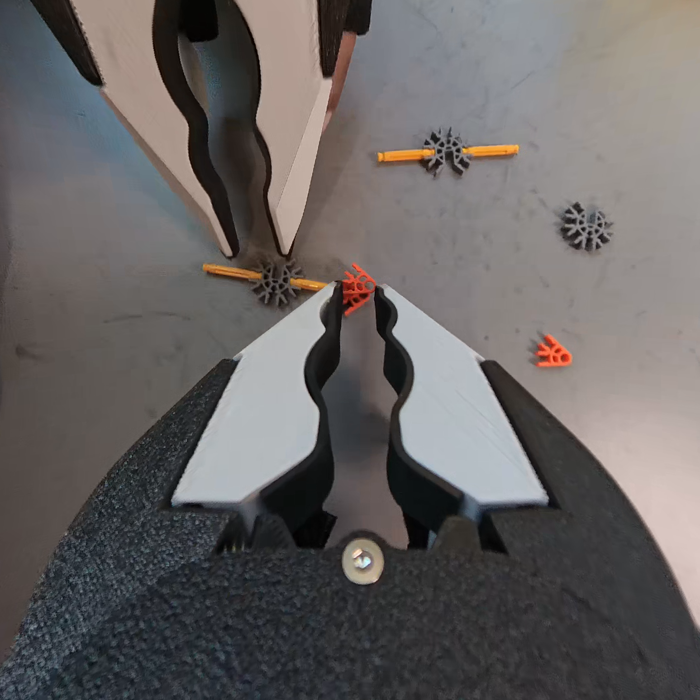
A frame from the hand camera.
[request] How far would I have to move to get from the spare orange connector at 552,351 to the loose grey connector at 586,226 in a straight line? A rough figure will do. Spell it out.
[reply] Six centimetres
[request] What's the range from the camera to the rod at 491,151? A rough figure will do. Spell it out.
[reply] Fifteen centimetres
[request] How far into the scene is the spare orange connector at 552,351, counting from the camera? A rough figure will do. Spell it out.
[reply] Fifteen centimetres
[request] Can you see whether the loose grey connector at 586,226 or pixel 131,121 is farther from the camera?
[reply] The loose grey connector at 586,226
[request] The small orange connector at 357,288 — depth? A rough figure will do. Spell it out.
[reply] Fifteen centimetres
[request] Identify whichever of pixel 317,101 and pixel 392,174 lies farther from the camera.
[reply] Pixel 392,174
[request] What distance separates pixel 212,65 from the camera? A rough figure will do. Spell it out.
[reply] Sixteen centimetres
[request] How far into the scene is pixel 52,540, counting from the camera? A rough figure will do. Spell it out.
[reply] Sixteen centimetres
